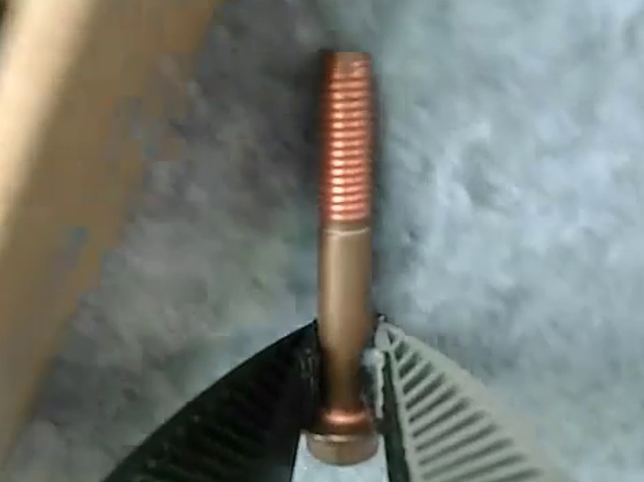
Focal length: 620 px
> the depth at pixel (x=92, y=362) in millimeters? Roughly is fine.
It's about 131 millimeters away.
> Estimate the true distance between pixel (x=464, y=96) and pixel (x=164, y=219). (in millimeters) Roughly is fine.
Around 58 millimeters.
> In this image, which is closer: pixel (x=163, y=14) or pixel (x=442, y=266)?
Pixel (x=163, y=14), it seems.
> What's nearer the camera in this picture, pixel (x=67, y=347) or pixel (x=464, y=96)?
Pretty sure it's pixel (x=464, y=96).
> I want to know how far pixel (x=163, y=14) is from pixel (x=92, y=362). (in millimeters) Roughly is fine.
82 millimeters or so.
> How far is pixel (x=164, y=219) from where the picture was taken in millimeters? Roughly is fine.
I'd estimate 116 millimeters.
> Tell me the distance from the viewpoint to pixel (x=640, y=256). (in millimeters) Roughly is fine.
It's about 110 millimeters away.
